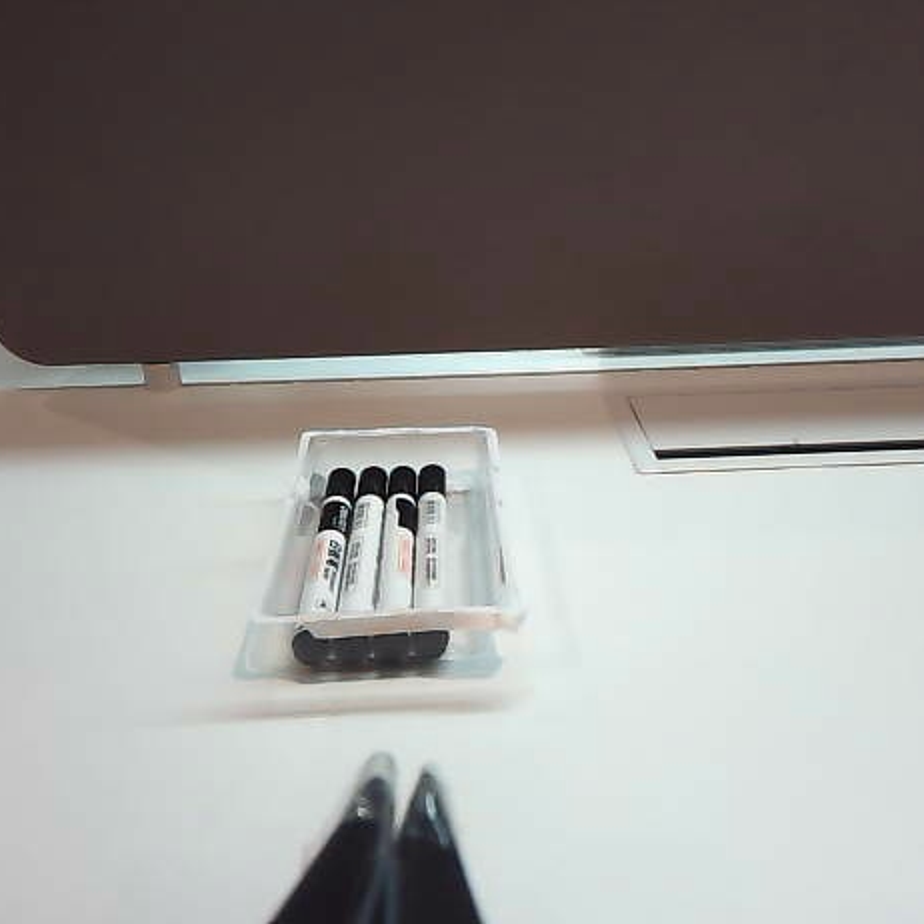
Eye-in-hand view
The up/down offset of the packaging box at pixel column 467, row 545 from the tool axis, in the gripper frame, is 16.9 centimetres down.
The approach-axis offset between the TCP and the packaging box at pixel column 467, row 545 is 28.7 centimetres.
